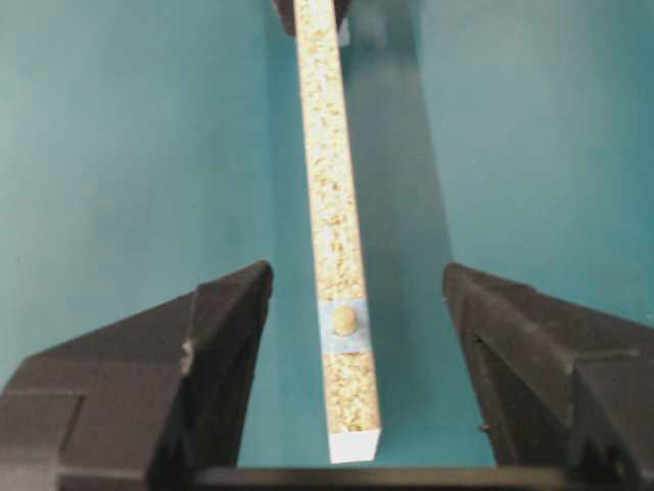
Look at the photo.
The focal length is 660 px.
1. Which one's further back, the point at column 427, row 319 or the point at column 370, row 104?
point at column 370, row 104
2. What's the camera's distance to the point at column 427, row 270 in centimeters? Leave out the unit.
26.8
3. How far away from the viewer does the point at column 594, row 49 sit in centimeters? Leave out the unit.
31.3
